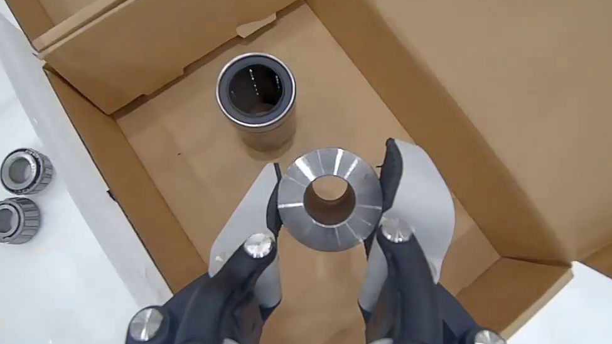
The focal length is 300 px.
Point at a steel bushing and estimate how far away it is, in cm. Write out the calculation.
Position in the image: (26, 171)
Edges: (26, 148), (26, 194)
Size in the image = 194 − 148 = 46 px
Physical size ≈ 3.7 cm
Depth = focal length × physical size ÷ size in the image = 300 × 3.7 ÷ 46 = 24.1 cm
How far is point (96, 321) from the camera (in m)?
0.23
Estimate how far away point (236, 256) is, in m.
0.08
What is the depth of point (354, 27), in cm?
23.2
